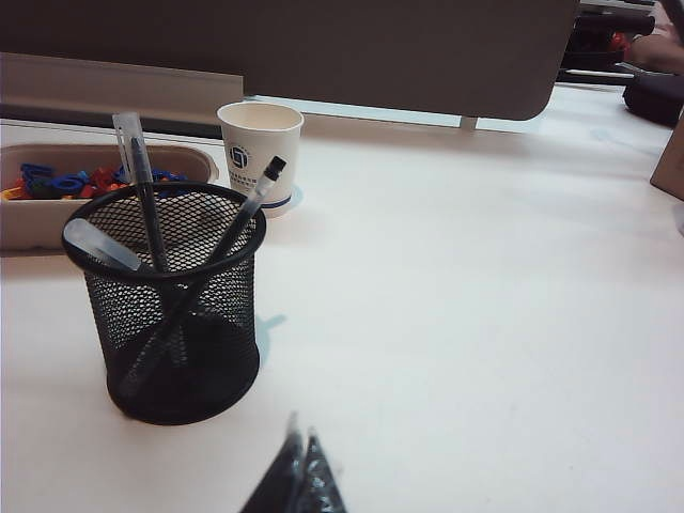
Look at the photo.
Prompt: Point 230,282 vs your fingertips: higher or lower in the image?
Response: higher

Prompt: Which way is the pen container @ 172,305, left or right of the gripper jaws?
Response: left

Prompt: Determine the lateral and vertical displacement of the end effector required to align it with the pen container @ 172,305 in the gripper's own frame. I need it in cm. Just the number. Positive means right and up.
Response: -7.0, -4.8

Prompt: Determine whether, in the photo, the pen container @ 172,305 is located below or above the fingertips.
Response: above

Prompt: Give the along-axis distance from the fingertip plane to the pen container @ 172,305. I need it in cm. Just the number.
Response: 10.6

